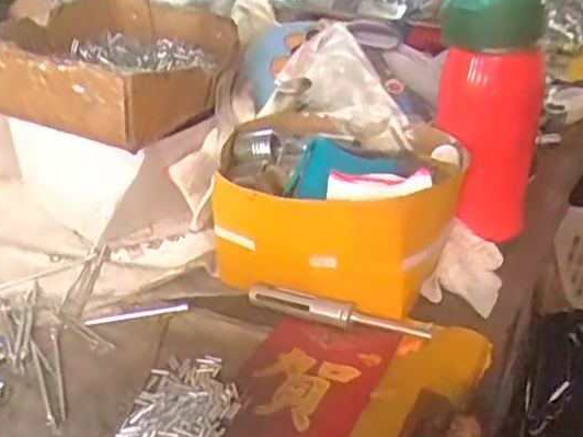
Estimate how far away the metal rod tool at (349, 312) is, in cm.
46.4
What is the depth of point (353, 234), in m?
0.449
